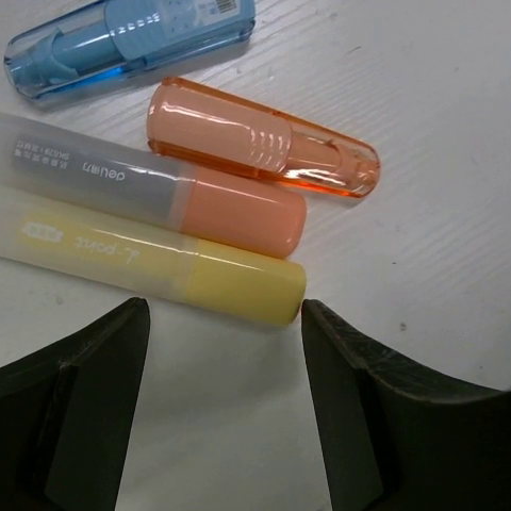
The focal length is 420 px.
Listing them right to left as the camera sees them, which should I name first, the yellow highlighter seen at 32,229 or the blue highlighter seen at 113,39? the blue highlighter
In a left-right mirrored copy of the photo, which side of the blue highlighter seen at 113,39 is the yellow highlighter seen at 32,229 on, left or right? right
